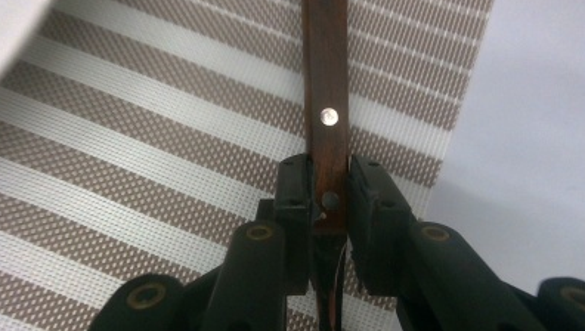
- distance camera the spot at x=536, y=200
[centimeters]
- Its depth is about 11.6 cm.
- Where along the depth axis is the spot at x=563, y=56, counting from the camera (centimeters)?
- The camera is 12.5 cm from the spot at x=563, y=56.
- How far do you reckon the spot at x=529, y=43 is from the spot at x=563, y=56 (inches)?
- Just about 0.6 in.
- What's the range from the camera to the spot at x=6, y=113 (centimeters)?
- It's 11.3 cm away.
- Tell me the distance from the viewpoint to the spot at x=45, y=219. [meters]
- 0.109 m from the camera.
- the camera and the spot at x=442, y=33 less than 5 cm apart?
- No
